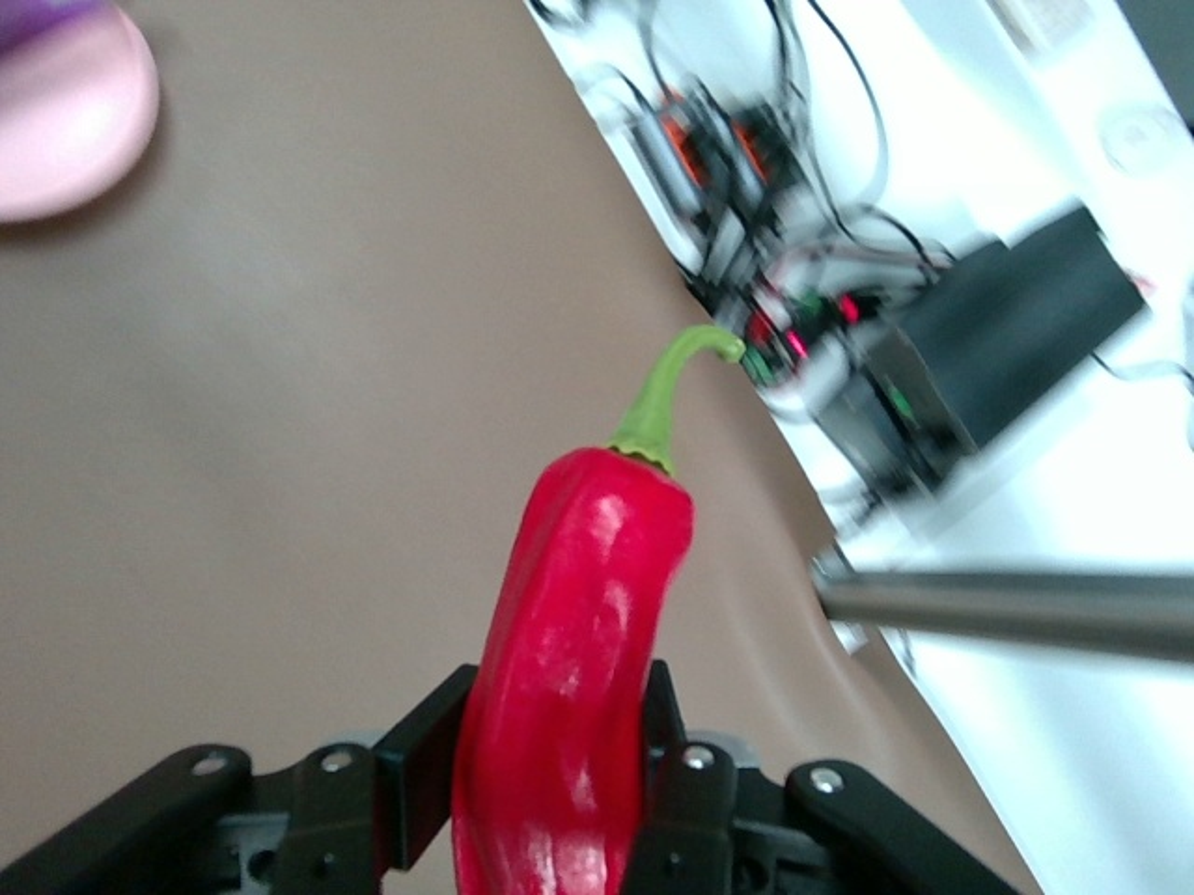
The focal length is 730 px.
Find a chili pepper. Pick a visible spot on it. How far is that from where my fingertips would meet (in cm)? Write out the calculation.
Where the fingertips would meet: pixel (557, 728), depth: about 16.4 cm
Chili pepper: pixel (549, 746), depth: about 12.0 cm
Ahead = object depth - fingertip depth = 12.0 - 16.4 = -4.4 cm
Right of the fingertips: about 0.1 cm
Down from the fingertips: about -1.4 cm
Total distance = sqrt(ahead^2 + right^2 + down^2) = sqrt((-4.4)^2 + 0.1^2 + (-1.4)^2) = 4.6 cm
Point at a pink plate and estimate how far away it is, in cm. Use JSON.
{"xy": [77, 84], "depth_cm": 48.3}
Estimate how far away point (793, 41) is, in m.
0.691
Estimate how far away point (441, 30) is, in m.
0.575
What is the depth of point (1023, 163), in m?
0.736
